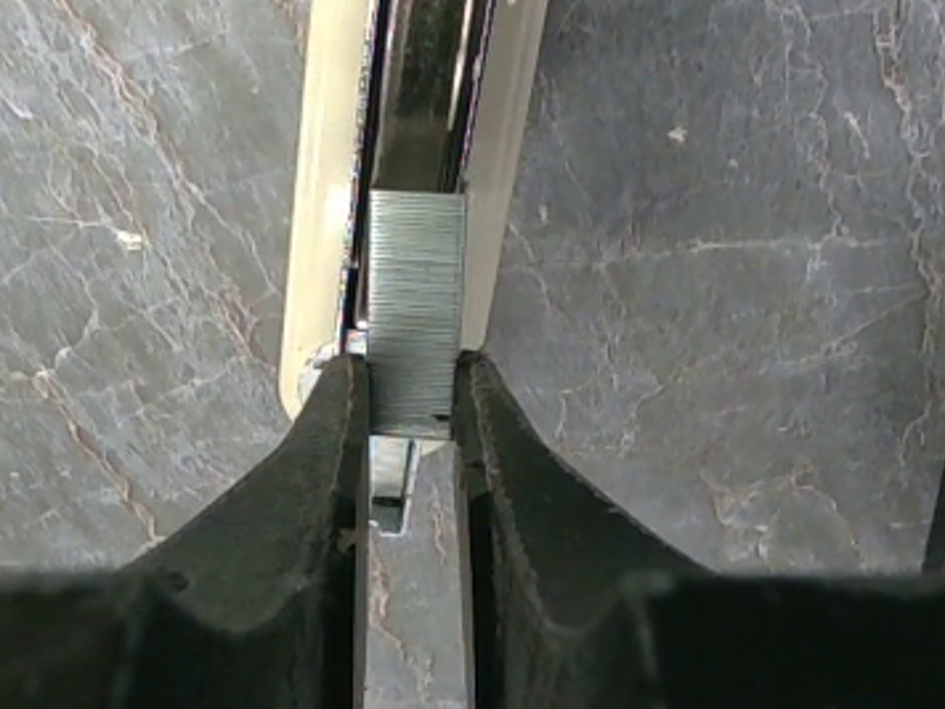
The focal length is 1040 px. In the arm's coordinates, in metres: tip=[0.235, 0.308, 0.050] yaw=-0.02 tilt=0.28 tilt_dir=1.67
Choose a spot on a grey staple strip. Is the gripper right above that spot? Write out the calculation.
Grey staple strip: at (418, 232)
Spot straight below the gripper: (412, 375)
Offset right in the picture ≈ 0.001 m
Offset up in the picture ≈ 0.027 m
Picture right, in the arm's axes = (cos(yaw), sin(yaw)) = (cos(-0.02), sin(-0.02)) = (1.000, -0.020)
Picture up, in the arm's axes = (-sin(yaw), cos(yaw)) = (0.020, 1.000)
Move = offset right × picture right + offset up × picture up = 0.001 × (1.000, -0.020) + 0.027 × (0.020, 1.000) = (0.002, 0.027) m
Goal = tip + move = (0.235, 0.308) + (0.002, 0.027) = (0.237, 0.335) m
Distance to move = √(0.002² + 0.027²) = 0.027 m
Lined up (within 0.02 m)? 0.027 ≥ 0.02, so no
